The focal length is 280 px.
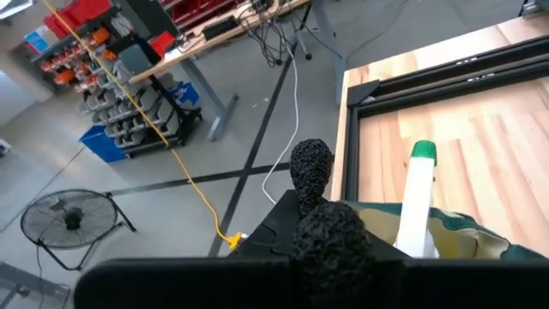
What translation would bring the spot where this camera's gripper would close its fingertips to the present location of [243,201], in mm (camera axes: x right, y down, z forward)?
(-229, 269, 1706)

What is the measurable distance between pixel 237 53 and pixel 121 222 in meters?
2.75

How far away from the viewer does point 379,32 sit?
260.0cm

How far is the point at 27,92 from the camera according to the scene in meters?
5.30

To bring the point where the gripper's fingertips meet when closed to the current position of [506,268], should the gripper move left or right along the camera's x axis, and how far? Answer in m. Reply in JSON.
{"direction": "right", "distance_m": 0.019}

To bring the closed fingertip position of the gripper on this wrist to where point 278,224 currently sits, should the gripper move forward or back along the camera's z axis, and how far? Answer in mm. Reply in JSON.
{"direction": "back", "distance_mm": 34}

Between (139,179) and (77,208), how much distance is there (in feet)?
2.28

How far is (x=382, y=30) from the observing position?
2.59m

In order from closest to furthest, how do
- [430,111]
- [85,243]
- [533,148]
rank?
[533,148] < [430,111] < [85,243]

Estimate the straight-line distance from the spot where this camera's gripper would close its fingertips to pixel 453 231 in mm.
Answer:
116

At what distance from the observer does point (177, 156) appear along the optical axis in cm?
262.3

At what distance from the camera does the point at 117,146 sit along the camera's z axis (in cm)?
299.1

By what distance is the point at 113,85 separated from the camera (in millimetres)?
2374

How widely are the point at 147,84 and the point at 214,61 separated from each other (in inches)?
75.11

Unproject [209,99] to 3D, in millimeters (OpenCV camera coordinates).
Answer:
(-645, -550, 2673)

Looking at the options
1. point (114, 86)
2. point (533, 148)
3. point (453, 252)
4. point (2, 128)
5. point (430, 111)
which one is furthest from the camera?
point (2, 128)

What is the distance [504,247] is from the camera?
0.15m

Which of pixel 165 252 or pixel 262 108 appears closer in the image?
pixel 165 252

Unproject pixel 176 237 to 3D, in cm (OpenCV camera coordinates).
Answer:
(-67.8, 54.1, 186.8)

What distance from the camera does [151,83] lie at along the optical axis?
253.5 cm

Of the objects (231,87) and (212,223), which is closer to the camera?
(212,223)

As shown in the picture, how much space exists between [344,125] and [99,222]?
7.380ft

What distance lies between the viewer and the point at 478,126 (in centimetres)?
37.6

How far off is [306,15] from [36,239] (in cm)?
296.5

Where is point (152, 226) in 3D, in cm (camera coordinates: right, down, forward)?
(-93.5, 51.8, 207.6)

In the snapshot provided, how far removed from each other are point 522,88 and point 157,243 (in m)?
2.04
